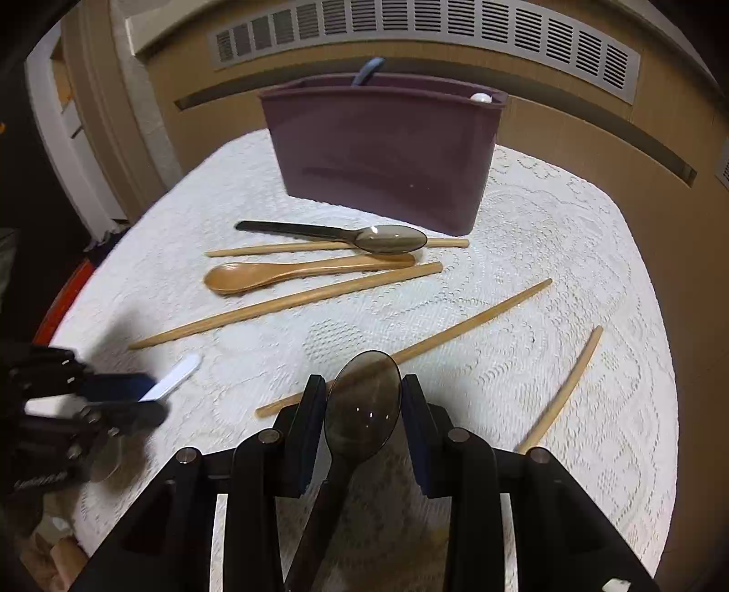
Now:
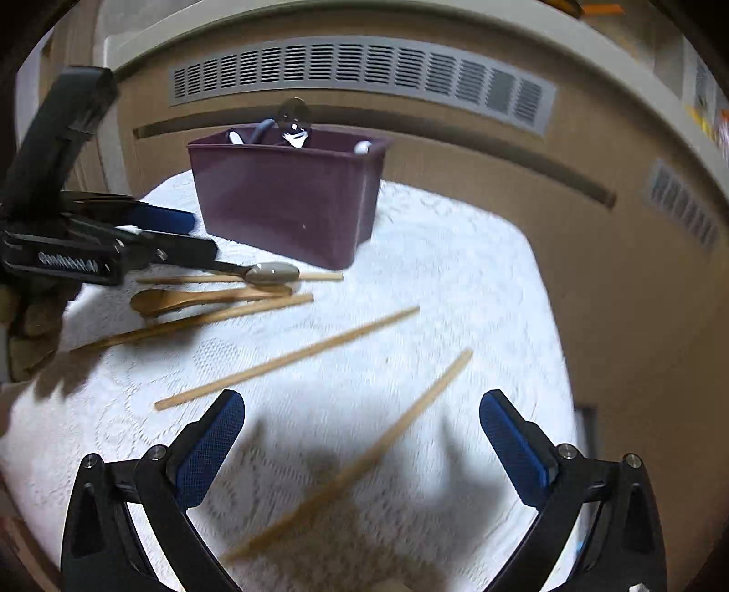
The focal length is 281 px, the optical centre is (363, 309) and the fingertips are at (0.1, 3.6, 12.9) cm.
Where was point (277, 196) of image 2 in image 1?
[387, 148]
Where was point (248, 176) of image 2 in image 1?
[348, 125]
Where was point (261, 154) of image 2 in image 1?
[369, 99]
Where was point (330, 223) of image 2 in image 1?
[452, 180]
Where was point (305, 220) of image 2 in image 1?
[420, 176]
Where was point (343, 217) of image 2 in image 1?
[468, 173]
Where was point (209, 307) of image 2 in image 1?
[313, 282]
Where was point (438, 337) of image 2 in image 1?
[572, 313]
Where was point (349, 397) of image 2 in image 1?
[500, 382]
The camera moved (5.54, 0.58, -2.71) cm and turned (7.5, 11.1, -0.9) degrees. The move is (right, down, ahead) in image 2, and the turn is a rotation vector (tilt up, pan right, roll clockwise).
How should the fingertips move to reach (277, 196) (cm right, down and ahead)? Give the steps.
In image 1: (387, 148)
Lens distortion: too large to triangulate
Estimated depth: about 20.6 cm
Right of the camera: about -6.9 cm
Down from the camera: about -9.1 cm
Offset = (right, down, depth) - fingertips = (-6.9, -9.1, 20.6) - (0.1, 3.6, 12.9) = (-7.0, -12.7, 7.7) cm
Between the fingers? no
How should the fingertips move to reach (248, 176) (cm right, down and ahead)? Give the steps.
In image 1: (348, 125)
Lens distortion: too large to triangulate
Estimated depth: about 19.9 cm
Right of the camera: about -9.4 cm
Down from the camera: about -11.0 cm
Offset = (right, down, depth) - fingertips = (-9.4, -11.0, 19.9) - (0.1, 3.6, 12.9) = (-9.5, -14.6, 7.0) cm
Between the fingers? no
